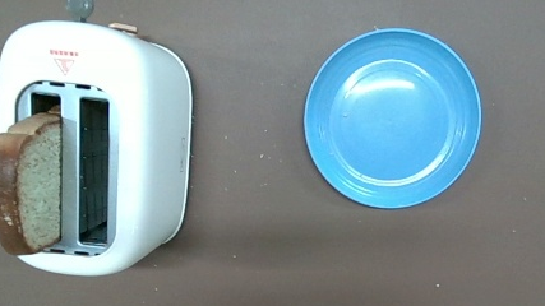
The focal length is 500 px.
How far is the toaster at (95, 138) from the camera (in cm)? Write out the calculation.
Actual size ≈ 21.7 cm
Edges: (95, 24), (95, 274)
Apparent size = 274 − 24 = 250 px
Distance = focal length × actual size / apparent size = 500 × 21.7 / 250 = 43.4 cm
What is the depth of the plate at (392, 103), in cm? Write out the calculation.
Actual size ≈ 19.6 cm
Edges: (393, 29), (393, 207)
Apparent size = 207 − 29 = 178 px
Distance = focal length × actual size / apparent size = 500 × 19.6 / 178 = 55.1 cm
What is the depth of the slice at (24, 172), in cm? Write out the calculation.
Actual size ≈ 10.5 cm
Edges: (24, 120), (24, 254)
Apparent size = 254 − 120 = 134 px
Distance = focal length × actual size / apparent size = 500 × 10.5 / 134 = 39.2 cm
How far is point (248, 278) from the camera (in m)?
0.618
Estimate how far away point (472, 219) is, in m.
0.604
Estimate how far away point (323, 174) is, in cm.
56.5
